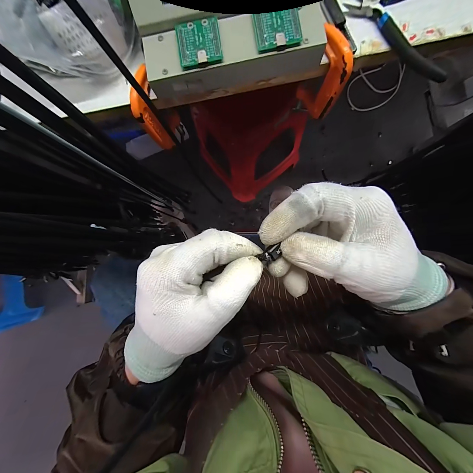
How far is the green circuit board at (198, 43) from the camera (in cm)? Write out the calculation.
Endpoints: (195, 20), (203, 67)
True size ≈ 4.3 cm
Apparent size = √((203 − 195)² + (67 − 20)²) = 48 px
Focal length ≈ 210 px
Depth = focal length × true size / apparent size = 210 × 4.3 / 48 = 18.8 cm
